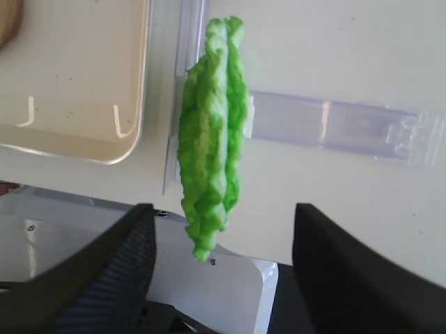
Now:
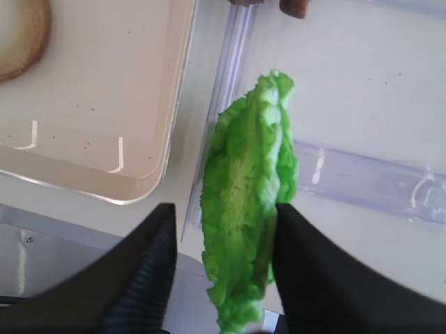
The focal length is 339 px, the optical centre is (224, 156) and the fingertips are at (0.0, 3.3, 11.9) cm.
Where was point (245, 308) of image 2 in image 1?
[209, 217]
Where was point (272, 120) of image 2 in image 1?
[217, 47]
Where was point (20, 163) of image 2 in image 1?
[21, 138]
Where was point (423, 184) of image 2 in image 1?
[384, 122]
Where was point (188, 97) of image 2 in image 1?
[157, 57]
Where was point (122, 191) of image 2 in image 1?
[108, 152]
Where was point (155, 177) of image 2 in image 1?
[135, 135]
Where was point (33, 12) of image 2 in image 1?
out of view
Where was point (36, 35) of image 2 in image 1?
[9, 9]
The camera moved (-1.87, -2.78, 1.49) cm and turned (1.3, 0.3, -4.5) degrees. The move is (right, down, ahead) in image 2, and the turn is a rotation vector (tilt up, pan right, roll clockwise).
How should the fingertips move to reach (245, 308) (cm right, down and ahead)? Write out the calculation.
In image 1: (209, 217)
Lens distortion: small
Corrected for the turn = (209, 217) rotated by (-1.3, -0.3, 4.5) degrees = (202, 224)
Disparity in y = 224 - 308 = -84 px
Pixels from centre = 224 - 156 = 68 px
Depth = (focal length · move down - pixels from centre · move ahead) / disparity = (339 · (-2.78) - 68 · 1.49) / (-84) = (-942.42 - 101.32) / (-84) = -1043.74 / (-84) = 12.4 cm
Right of the camera = (x - centre x) · depth / focal length = (245 - 224) · 12.4 / 339 = 0.8 cm
Down from the camera = (y - centre y) · depth / focal length = (308 - 156) · 12.4 / 339 = 5.6 cm
From the fingertips = (right, down, depth) - fingertips = (0.8, 5.6, 12.4) - (0.0, 3.3, 11.9) = (0.8, 2.3, 0.5) cm
Between the fingers? no
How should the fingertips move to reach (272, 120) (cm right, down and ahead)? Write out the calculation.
In image 1: (217, 47)
Lens distortion: small
Corrected for the turn = (217, 47) rotated by (-1.3, -0.3, 4.5) degrees = (223, 55)
Disparity in y = 55 - 120 = -65 px
Pixels from centre = 55 - 156 = -101 px
Depth = (focal length · move down - pixels from centre · move ahead) / disparity = (339 · (-2.78) - (-101) · 1.49) / (-65) = (-942.42 - (-150.49)) / (-65) = -791.93 / (-65) = 12.2 cm
Right of the camera = (x - centre x) · depth / focal length = (272 - 224) · 12.2 / 339 = 1.7 cm
Down from the camera = (y - centre y) · depth / focal length = (120 - 156) · 12.2 / 339 = -1.3 cm
From the fingertips = (right, down, depth) - fingertips = (1.7, -1.3, 12.2) - (0.0, 3.3, 11.9) = (1.7, -4.6, 0.3) cm
Between the fingers? no
